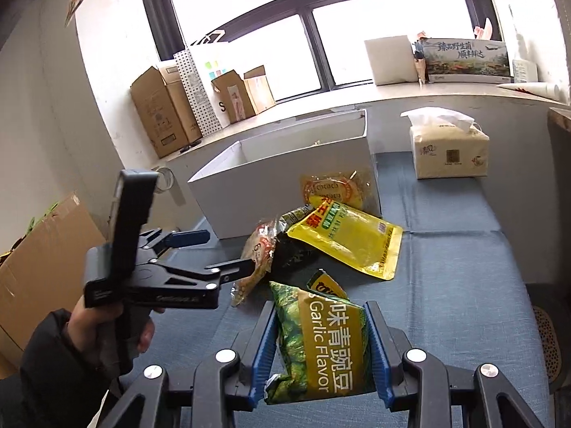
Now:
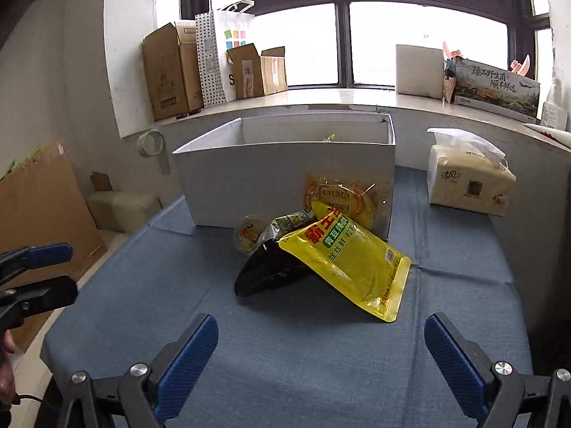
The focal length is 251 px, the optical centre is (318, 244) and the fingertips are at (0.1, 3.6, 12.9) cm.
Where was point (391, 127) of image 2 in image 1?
[367, 121]
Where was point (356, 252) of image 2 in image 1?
[350, 229]
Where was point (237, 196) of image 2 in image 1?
[249, 206]
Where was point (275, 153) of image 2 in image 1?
[274, 164]
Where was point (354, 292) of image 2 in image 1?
[354, 260]
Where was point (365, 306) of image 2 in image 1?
[366, 270]
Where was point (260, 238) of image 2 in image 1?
[272, 233]
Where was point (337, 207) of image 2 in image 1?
[330, 196]
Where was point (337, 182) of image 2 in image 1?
[327, 176]
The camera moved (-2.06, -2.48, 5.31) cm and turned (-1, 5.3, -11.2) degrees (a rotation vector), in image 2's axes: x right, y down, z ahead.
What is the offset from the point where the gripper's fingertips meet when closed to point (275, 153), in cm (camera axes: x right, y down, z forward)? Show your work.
In image 1: (274, 164)
Lens distortion: too large to triangulate
Estimated depth ~ 25.7 cm
Right of the camera ~ -4.7 cm
Down from the camera ~ -10.0 cm
Offset = (right, down, depth) - fingertips = (-4.7, -10.0, 25.7) - (0.1, 3.6, 12.9) = (-4.8, -13.6, 12.8) cm
Between the fingers? no
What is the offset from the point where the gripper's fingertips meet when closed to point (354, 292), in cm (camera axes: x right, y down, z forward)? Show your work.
In image 1: (354, 260)
Lens distortion: small
With the camera's turn undone = (354, 260) rotated by (1, -5.3, 11.2) degrees = (327, 260)
Shift in y = 260 - 292 = -32 px
Pixels from centre = 260 - 244 = 16 px
Depth = (focal length * move down - pixels from centre * move ahead) / shift = (251 * (-2.48) - 16 * 5.31) / (-32) = (-622.48 - 84.96) / (-32) = -707.44 / (-32) = 22.1 cm
Right of the camera = (x - centre x) * depth / focal length = (354 - 318) * 22.1 / 251 = 3.2 cm
Down from the camera = (y - centre y) * depth / focal length = (292 - 244) * 22.1 / 251 = 4.2 cm
Offset = (right, down, depth) - fingertips = (3.2, 4.2, 22.1) - (0.1, 3.6, 12.9) = (3.1, 0.6, 9.2) cm
Between the fingers? no
